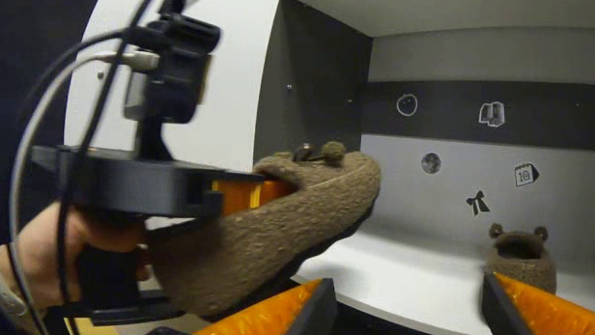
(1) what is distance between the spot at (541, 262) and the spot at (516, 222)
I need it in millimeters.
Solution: 244
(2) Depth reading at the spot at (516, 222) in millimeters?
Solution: 395
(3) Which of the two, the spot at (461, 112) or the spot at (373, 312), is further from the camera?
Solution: spot at (461, 112)
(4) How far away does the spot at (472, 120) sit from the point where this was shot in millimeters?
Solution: 445
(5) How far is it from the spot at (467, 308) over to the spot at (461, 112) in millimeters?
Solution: 364
